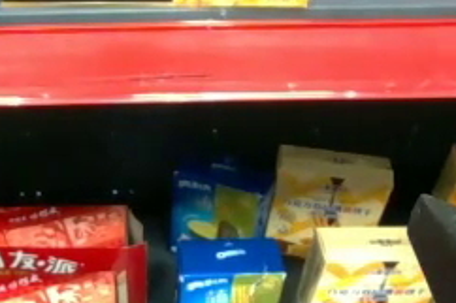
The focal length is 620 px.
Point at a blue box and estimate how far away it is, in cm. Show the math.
Location: (232, 268)
Endpoints: (179, 299), (279, 299)
Apparent size = 279 − 179 = 100 px
Actual size ≈ 9.7 cm
Distance = focal length × actual size ÷ apparent size = 620 × 9.7 ÷ 100 = 60.1 cm
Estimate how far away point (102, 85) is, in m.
0.327
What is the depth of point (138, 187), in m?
0.772
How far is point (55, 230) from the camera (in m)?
0.615
